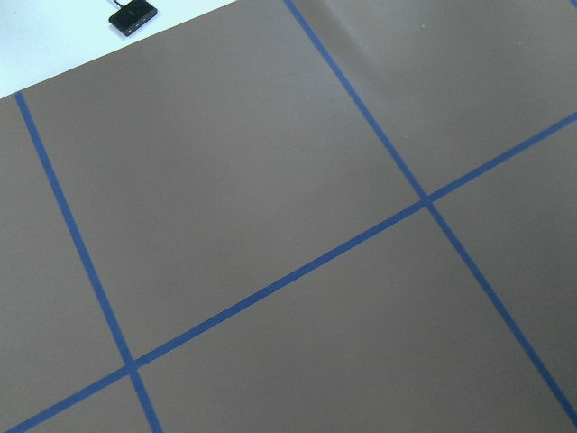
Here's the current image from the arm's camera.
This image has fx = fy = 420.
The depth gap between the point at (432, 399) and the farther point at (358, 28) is 153 millimetres.
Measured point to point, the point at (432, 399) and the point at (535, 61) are 493 millimetres apart.
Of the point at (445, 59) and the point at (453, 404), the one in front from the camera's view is the point at (453, 404).
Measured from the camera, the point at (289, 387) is 461 millimetres away.
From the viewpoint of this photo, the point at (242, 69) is 582 millimetres away.
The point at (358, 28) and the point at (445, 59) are 133 millimetres apart.
